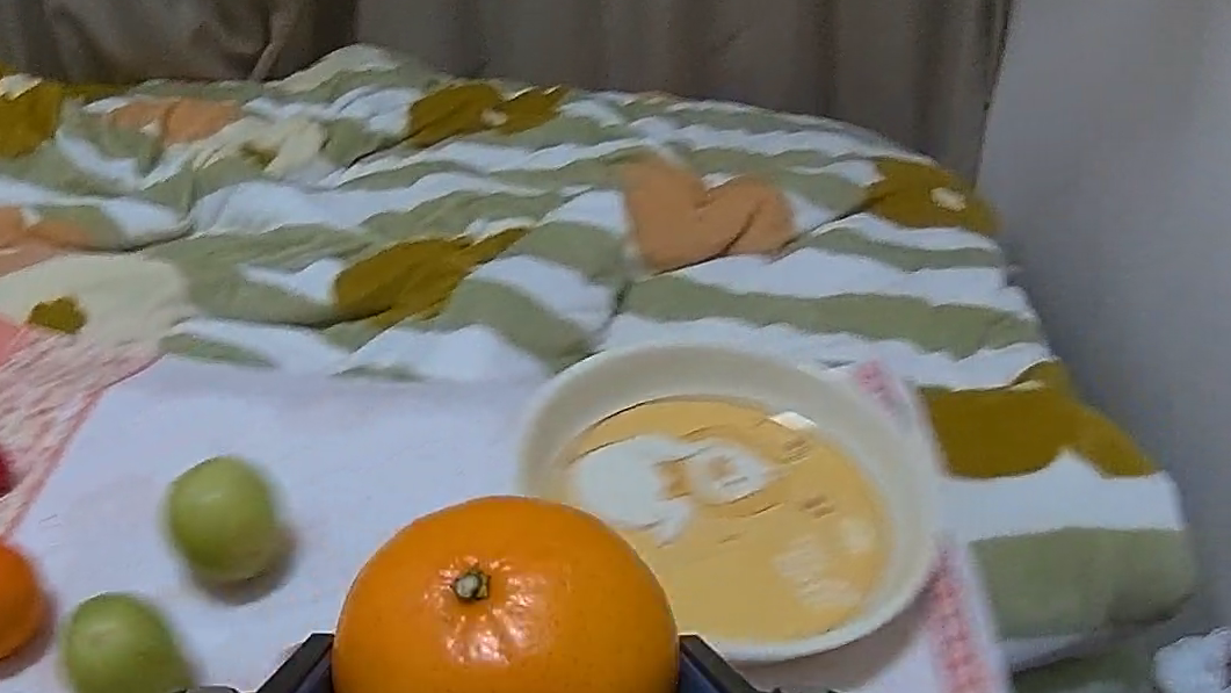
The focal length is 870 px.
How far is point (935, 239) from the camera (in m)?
0.94
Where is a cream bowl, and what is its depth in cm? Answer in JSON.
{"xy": [905, 475], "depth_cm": 38.7}
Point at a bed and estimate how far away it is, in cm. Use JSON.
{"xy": [370, 195], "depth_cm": 103.5}
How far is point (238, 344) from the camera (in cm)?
82.1
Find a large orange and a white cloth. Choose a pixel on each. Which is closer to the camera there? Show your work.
Large orange: at (502, 661), depth ~ 11.3 cm
White cloth: at (370, 440), depth ~ 44.6 cm
Comparison: 11.3 < 44.6
Closer: large orange
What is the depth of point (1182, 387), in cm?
73.0
